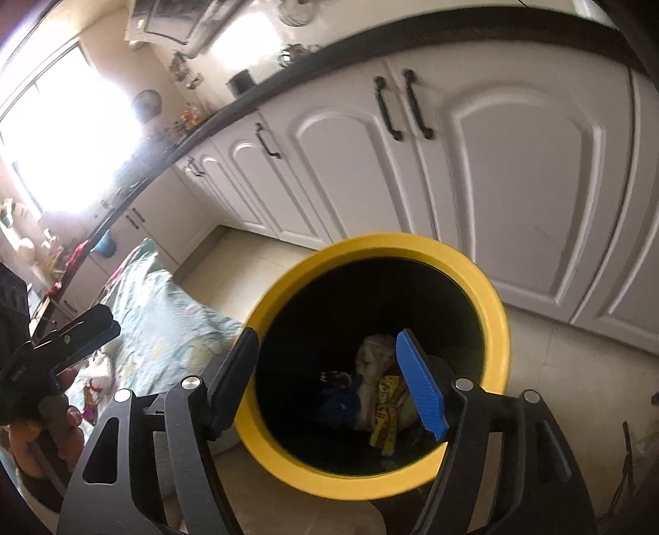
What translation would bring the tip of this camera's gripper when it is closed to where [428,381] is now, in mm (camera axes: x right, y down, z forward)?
(34, 3, -51)

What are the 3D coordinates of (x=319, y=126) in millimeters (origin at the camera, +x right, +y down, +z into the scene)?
(-18, -323, 503)

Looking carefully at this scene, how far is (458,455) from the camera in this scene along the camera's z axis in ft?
0.144

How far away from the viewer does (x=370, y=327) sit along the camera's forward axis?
0.379 meters

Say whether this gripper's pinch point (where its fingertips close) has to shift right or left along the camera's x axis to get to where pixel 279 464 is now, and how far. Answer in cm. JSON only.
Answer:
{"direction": "left", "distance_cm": 4.0}

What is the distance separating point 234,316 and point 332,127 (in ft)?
3.221

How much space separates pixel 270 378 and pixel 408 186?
17.53 inches

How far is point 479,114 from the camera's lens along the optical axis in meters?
0.275

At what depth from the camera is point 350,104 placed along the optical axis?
410mm

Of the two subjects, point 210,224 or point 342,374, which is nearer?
point 342,374

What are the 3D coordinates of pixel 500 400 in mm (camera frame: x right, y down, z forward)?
(61, 46, 65)

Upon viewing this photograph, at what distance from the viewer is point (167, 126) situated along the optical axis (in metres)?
1.597

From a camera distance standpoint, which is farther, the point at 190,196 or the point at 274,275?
the point at 190,196

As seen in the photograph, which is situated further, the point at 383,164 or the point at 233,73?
the point at 233,73

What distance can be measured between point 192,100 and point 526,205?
2.362 metres

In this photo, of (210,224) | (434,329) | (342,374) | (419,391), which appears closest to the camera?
(419,391)

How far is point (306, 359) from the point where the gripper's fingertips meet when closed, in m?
0.230

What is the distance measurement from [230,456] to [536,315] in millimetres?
784

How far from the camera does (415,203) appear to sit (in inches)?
20.44

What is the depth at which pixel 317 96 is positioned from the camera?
434mm

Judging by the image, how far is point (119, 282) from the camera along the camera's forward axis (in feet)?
1.611

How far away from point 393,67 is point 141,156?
2163mm

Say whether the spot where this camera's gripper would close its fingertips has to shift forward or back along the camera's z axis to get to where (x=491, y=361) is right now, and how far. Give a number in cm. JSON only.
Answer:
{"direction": "forward", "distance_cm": 2.5}

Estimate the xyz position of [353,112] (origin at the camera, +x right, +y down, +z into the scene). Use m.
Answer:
(0.051, -0.307, 0.422)

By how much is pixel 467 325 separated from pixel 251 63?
1.564m

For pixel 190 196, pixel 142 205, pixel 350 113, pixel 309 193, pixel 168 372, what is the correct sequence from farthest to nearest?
pixel 190 196
pixel 142 205
pixel 309 193
pixel 350 113
pixel 168 372

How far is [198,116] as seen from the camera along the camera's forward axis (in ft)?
4.855
